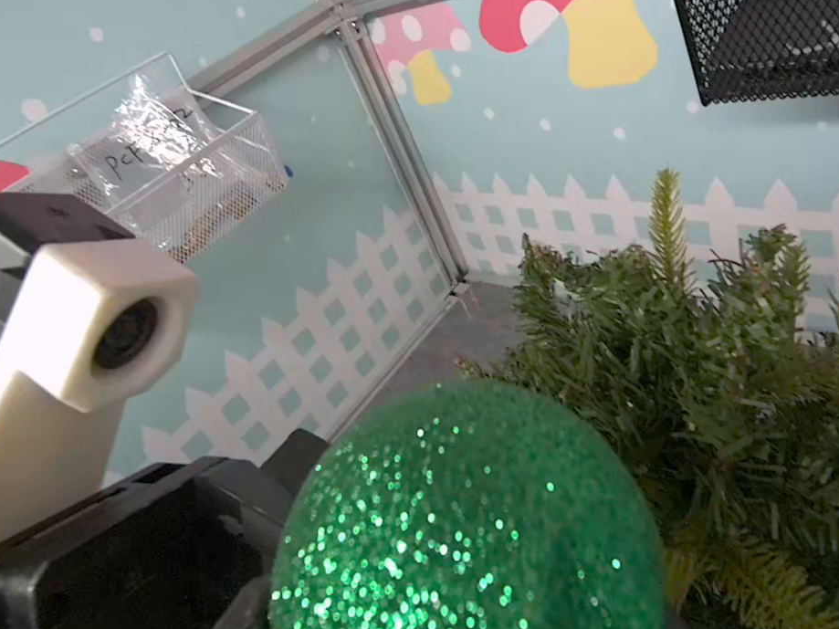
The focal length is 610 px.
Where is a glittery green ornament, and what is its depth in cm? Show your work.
Location: (468, 609)
Endpoints: (270, 612), (664, 612)
Span in the image = 664 - 270 = 394 px
Physical span: about 4.9 cm
Distance from the camera = focal length * physical span / span in the image = 610 * 4.9 / 394 = 7.6 cm
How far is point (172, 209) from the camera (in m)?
0.572
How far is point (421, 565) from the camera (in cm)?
7.3
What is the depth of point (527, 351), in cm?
23.6
